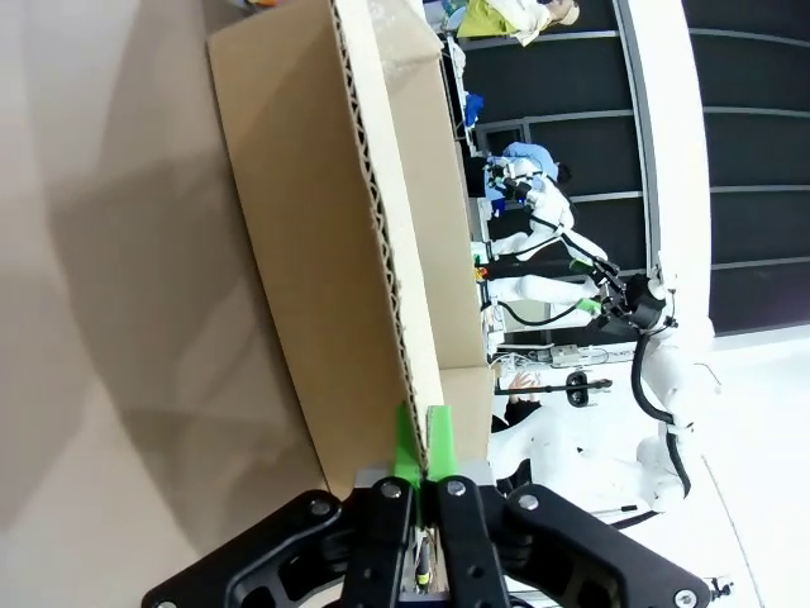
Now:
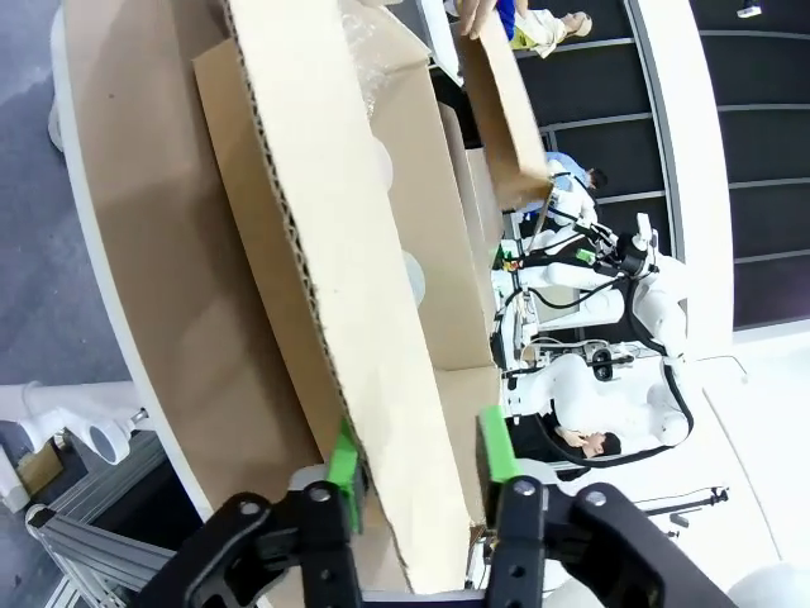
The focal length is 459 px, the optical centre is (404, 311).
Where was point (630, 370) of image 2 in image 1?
[608, 396]
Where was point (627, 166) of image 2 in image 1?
[604, 164]
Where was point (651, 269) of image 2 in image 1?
[667, 322]
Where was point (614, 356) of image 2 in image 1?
[590, 379]
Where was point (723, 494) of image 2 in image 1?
[724, 588]
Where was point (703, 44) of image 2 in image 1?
[692, 43]
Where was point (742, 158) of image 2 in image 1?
[727, 162]
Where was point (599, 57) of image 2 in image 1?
[581, 50]
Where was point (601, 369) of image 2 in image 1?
[576, 393]
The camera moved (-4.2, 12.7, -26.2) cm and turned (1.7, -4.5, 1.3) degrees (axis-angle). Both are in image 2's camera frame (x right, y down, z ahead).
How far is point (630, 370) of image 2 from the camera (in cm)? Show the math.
Match in image 1: (608, 396)
Lens distortion: too large to triangulate
Depth ≈ 214.0 cm
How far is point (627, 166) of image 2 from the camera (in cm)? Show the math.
Match in image 1: (604, 164)
Lens distortion: too large to triangulate
Depth ≈ 441.4 cm
